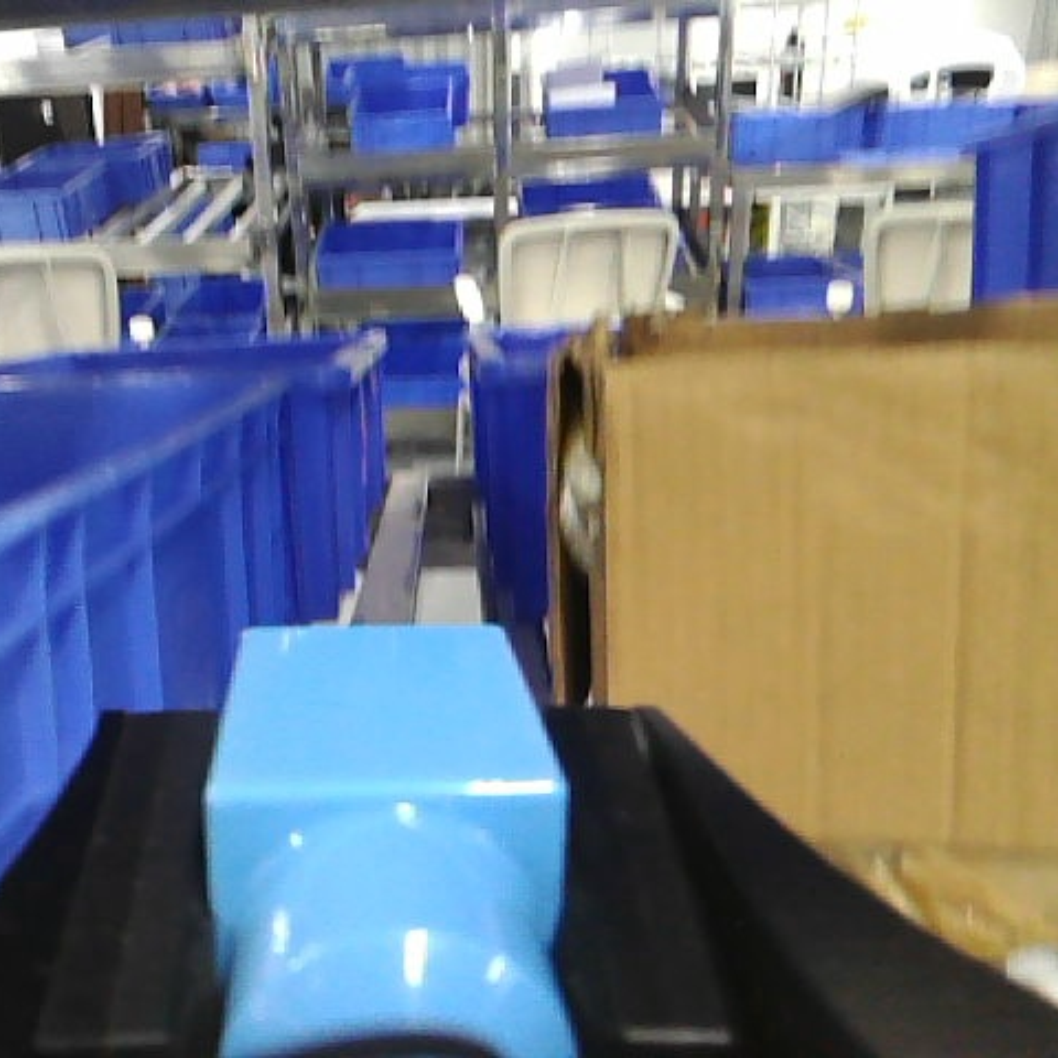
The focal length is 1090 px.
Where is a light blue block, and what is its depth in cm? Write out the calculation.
Pixel: (386, 787)
Edges: (210, 847), (562, 839)
Size in pixels = sqrt((562 - 210)^2 + (847 - 839)^2) = 352 px
True size: about 2.8 cm
Distance = focal length * true size / size in pixels = 1090 * 2.8 / 352 = 8.7 cm
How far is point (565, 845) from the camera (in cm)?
9.0
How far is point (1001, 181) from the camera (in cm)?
92.8
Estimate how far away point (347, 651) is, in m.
0.109
